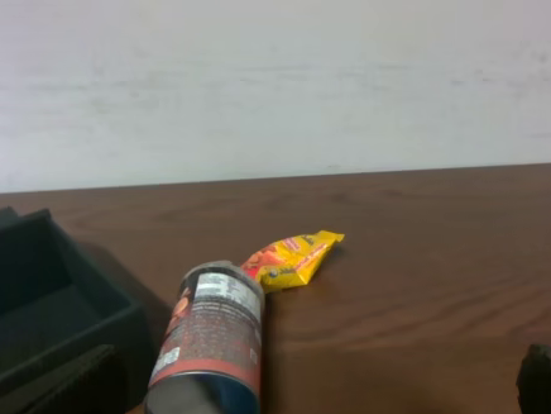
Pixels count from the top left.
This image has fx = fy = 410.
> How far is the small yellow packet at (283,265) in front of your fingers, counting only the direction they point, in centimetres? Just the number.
25.5
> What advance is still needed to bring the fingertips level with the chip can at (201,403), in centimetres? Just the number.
9.8
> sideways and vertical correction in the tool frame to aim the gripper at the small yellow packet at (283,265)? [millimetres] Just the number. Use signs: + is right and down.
-32, 117
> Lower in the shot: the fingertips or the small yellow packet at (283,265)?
the fingertips
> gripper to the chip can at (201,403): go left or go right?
left
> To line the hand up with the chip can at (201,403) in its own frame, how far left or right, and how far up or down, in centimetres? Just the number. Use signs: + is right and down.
-6.6, 11.7
